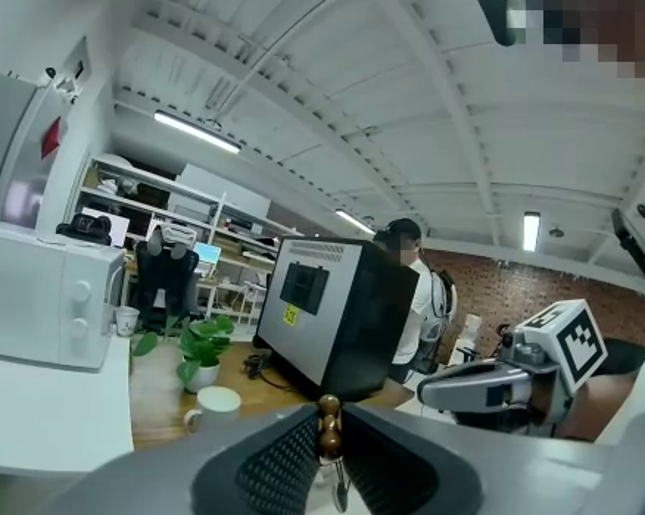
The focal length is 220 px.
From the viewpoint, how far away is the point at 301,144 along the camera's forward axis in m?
3.22

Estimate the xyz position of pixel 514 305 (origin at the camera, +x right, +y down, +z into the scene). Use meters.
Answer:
(3.323, 0.681, 3.087)

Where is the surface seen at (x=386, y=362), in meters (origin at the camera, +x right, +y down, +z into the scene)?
(0.231, 0.367, 0.711)

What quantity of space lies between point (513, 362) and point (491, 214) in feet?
11.74

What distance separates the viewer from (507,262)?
11.188 feet

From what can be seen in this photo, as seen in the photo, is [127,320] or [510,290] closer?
[127,320]

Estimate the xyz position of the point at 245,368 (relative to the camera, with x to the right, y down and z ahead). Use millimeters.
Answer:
(-247, 344, 619)

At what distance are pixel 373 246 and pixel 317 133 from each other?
2506 mm

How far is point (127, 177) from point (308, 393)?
404.2cm

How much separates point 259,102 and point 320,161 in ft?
4.32

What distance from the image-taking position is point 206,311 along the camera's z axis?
2.27 m

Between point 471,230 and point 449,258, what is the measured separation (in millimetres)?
691

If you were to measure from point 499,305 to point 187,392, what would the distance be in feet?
14.68

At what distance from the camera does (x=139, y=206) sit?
2.60 meters

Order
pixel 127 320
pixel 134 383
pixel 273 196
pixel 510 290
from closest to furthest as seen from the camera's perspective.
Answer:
pixel 134 383 → pixel 127 320 → pixel 510 290 → pixel 273 196

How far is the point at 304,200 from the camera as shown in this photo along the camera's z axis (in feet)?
15.92

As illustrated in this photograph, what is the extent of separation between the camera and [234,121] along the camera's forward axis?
2.93 m

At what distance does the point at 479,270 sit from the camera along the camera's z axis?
12.115 feet

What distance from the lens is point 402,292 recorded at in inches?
27.86

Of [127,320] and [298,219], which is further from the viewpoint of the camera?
[298,219]

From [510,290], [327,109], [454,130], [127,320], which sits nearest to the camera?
[127,320]

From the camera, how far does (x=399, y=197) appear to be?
3.81 metres

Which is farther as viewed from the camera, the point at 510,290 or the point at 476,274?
the point at 476,274
